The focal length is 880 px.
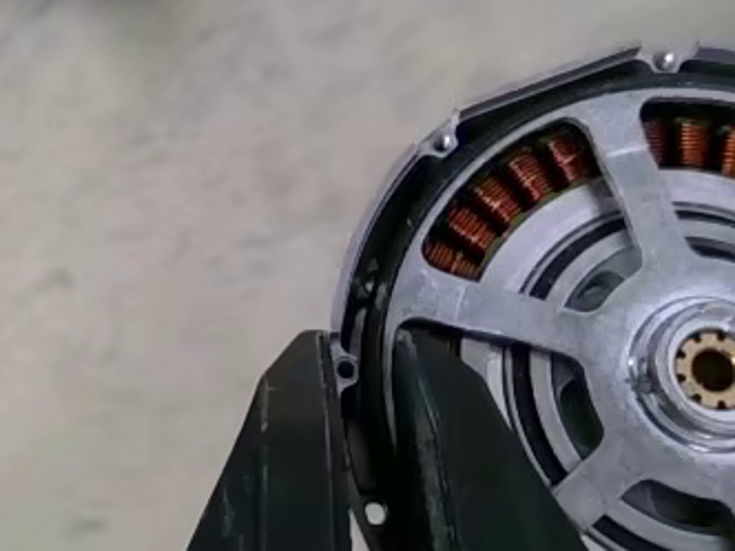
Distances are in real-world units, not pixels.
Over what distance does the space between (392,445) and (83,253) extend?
0.14m

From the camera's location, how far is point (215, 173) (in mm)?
197

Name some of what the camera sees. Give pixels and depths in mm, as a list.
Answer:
- motor housing (711, 366): 97 mm

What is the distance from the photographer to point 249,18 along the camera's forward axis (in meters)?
0.20

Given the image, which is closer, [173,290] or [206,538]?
[206,538]

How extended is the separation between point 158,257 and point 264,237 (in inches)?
1.09

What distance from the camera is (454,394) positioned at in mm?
83

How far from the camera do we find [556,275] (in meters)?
0.10

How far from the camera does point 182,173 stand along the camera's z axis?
0.656 ft

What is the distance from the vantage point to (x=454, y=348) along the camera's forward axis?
99 mm

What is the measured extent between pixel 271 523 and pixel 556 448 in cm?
4.1

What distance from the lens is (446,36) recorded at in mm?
183

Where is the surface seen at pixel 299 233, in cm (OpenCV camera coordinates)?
(-1.5, -0.9, 19.0)

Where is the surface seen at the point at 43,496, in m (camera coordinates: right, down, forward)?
(-0.078, 0.054, 0.205)

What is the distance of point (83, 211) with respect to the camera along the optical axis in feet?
0.68

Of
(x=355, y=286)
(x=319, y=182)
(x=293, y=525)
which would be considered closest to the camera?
(x=293, y=525)

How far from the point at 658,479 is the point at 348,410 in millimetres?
33

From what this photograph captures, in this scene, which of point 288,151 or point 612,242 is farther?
point 288,151
